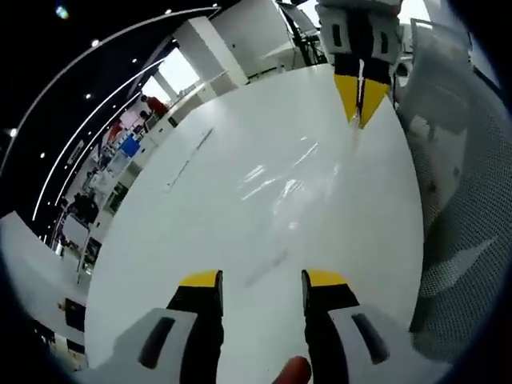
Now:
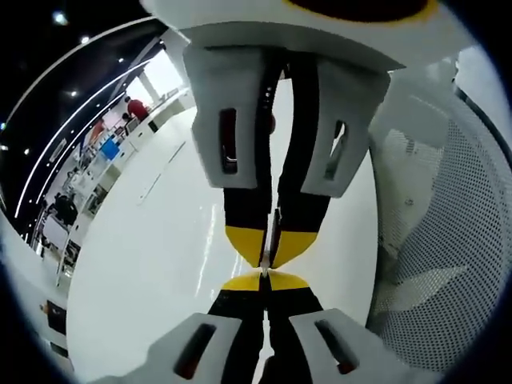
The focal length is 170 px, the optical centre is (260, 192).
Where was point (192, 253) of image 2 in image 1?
[229, 234]
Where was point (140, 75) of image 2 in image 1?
[155, 74]
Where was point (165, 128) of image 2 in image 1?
[187, 121]
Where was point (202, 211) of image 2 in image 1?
[238, 192]
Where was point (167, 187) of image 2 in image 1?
[197, 173]
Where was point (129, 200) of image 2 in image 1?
[154, 189]
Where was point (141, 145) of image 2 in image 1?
[162, 139]
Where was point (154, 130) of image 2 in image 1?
[174, 125]
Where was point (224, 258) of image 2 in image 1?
[265, 236]
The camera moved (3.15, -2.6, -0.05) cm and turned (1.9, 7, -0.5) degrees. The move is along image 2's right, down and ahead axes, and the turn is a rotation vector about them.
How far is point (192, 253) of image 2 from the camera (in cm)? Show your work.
Match in image 1: (229, 234)
Lens distortion: too large to triangulate
Depth ≈ 25.3 cm
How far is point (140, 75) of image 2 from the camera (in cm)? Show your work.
Match in image 1: (155, 74)
Lens distortion: too large to triangulate
Depth ≈ 355.1 cm
